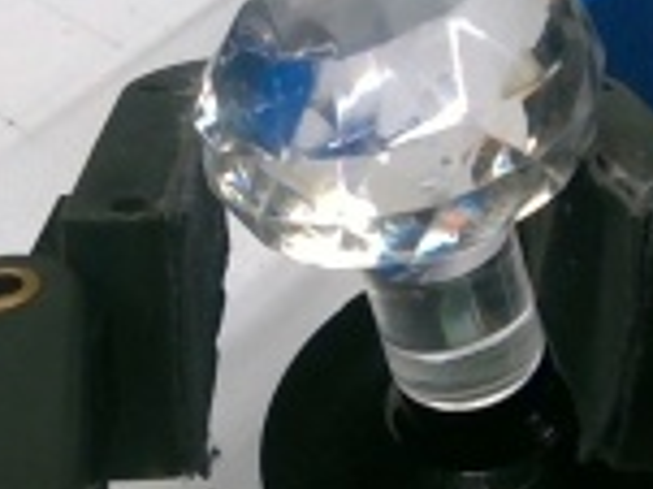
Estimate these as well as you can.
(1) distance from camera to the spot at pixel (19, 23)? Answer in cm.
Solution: about 23.1 centimetres
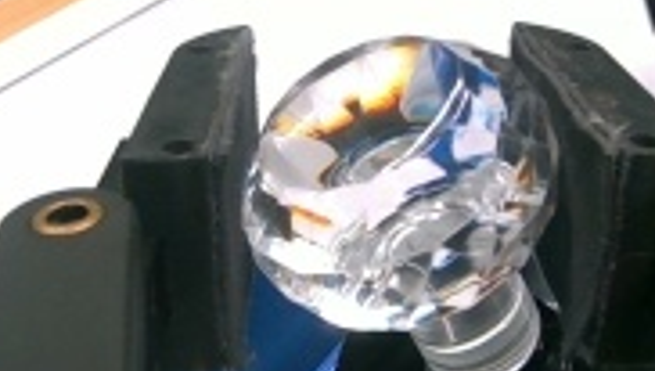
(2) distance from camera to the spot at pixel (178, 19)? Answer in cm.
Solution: about 29.7 centimetres
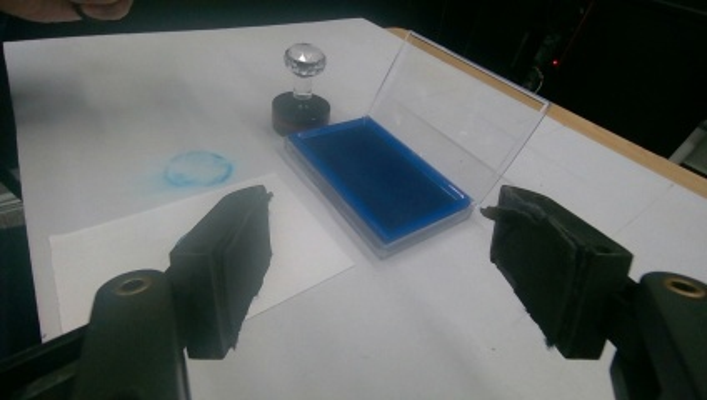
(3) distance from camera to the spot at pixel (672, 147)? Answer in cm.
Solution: about 139.0 centimetres
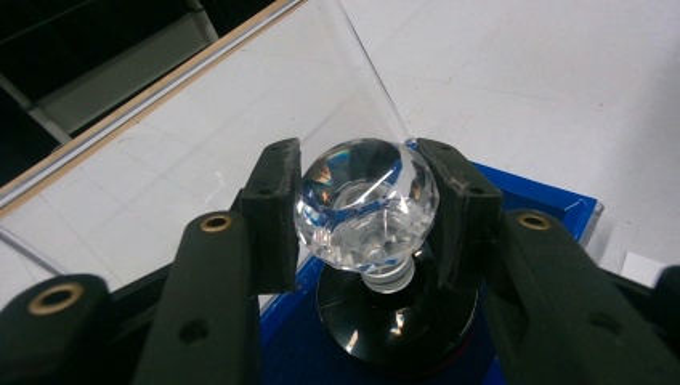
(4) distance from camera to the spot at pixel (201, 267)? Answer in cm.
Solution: about 6.2 centimetres
